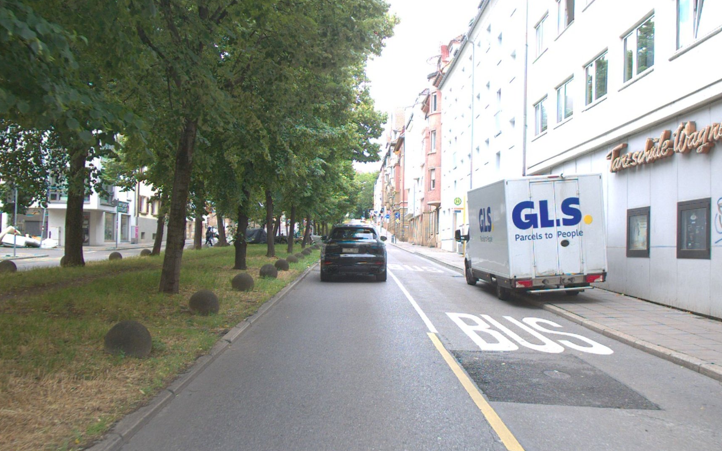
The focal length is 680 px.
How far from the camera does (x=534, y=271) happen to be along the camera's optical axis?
49.0 ft

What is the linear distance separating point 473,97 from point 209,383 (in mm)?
35317

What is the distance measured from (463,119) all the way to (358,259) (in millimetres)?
27966

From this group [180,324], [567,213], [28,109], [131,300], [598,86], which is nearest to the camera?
[28,109]

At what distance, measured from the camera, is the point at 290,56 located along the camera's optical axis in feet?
35.5

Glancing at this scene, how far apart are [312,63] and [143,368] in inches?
266

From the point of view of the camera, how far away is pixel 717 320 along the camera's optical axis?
1213cm

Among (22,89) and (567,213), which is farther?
(567,213)

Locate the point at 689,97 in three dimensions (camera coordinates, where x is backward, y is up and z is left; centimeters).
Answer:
(-1311, 238, -640)

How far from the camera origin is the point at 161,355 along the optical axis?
296 inches

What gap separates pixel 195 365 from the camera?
287 inches

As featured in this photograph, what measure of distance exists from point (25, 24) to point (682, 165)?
42.1 feet

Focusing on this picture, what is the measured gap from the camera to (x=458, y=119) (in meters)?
46.3

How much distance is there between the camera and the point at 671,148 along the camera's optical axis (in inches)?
549

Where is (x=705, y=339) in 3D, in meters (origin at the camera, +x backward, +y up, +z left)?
(-9.88, -1.61, -5.06)

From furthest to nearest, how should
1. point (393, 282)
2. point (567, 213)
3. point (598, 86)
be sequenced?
point (393, 282)
point (598, 86)
point (567, 213)

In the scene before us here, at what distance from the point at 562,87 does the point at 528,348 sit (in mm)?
14345

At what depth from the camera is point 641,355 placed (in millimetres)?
9323

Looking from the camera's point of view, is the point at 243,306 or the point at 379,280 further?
the point at 379,280

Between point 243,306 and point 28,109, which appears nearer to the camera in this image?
point 28,109

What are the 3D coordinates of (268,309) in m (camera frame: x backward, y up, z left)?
(-12.75, -1.50, 1.73)

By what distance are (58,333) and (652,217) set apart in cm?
1257

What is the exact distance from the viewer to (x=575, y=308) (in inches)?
553
